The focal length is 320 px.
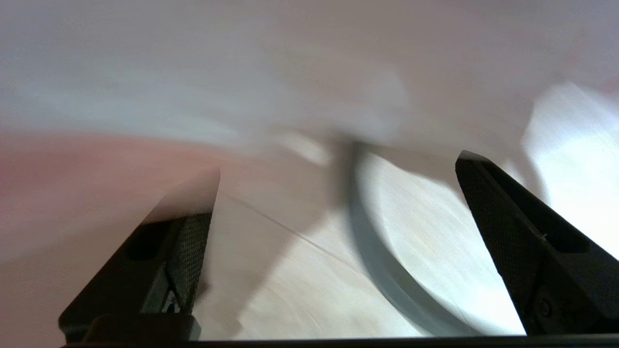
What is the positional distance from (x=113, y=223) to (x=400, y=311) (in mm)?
254

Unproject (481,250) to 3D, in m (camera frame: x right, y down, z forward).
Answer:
(0.118, 0.049, 0.214)

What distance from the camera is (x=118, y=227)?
0.24m

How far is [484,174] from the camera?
0.11 meters

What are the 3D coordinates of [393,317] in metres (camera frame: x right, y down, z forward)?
(0.079, 0.131, 0.294)

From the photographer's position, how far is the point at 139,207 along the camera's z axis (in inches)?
9.82

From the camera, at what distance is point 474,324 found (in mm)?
251

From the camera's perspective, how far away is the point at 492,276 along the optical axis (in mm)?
220

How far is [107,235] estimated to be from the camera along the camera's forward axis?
0.799ft

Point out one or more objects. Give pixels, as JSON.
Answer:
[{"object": "ring", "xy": [387, 270]}]

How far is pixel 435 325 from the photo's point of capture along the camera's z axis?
0.27 meters

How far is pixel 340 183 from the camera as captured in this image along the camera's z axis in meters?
0.24
